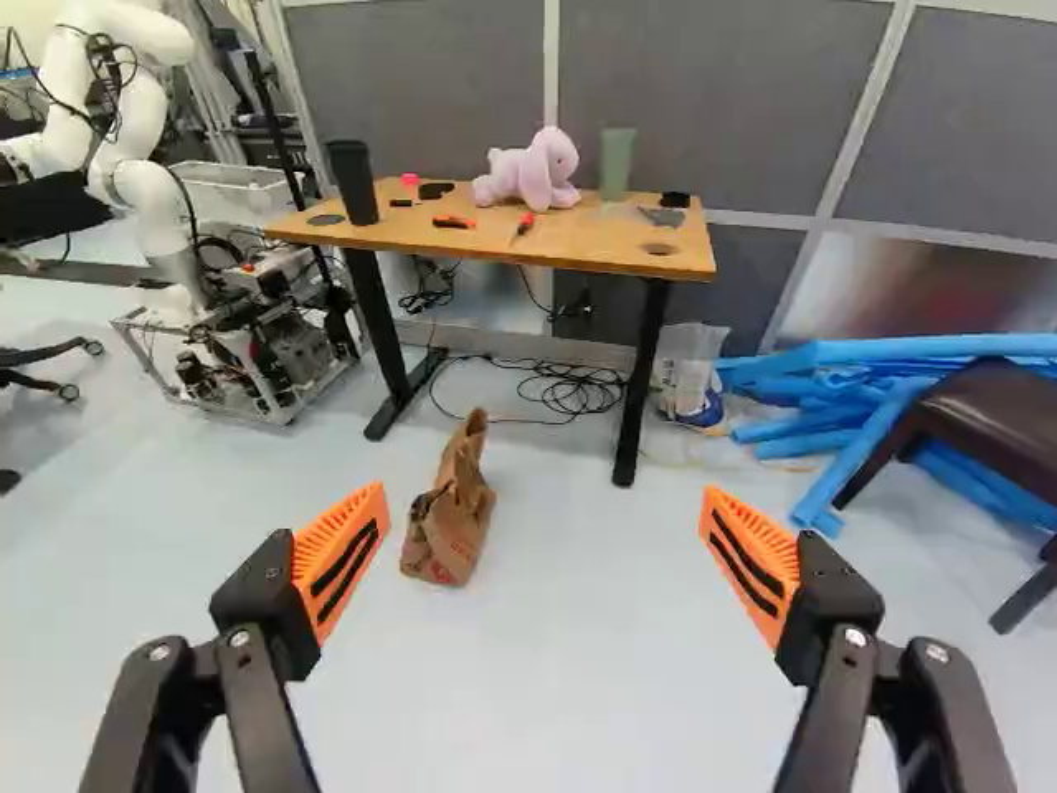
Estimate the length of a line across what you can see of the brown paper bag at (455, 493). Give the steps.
Real size ≈ 44.7 cm
Edges: (431, 580), (480, 410)
Size in the image = sqrt((480 - 431)^2 + (580 - 410)^2) = 177 px
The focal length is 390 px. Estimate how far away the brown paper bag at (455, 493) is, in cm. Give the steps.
Depth = focal length * real size / size in the image = 390 * 44.7 / 177 = 98.5 cm
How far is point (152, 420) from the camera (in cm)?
146.2
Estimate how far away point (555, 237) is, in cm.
92.0
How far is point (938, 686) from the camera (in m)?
0.090
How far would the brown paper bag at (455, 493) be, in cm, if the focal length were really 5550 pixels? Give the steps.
Depth = focal length * real size / size in the image = 5550 * 44.7 / 177 = 1401.6 cm
